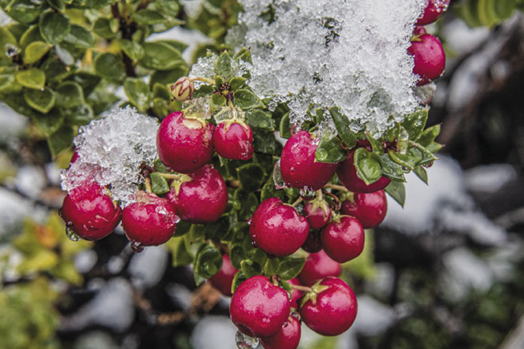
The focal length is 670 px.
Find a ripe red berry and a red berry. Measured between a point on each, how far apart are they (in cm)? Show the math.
Ripe red berry: at (184, 142), depth ~ 11.1 cm
Red berry: at (258, 307), depth ~ 11.3 cm
Gap in the image plane ~ 3.0 cm
Depth gap = 11.3 - 11.1 = 0.2 cm
Distance = sqrt(gap in the image plane**2 + depth gap**2) = sqrt(3.0**2 + 0.2**2) = 3.0 cm
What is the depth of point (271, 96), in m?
0.12
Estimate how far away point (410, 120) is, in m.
0.12
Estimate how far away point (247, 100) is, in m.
0.12
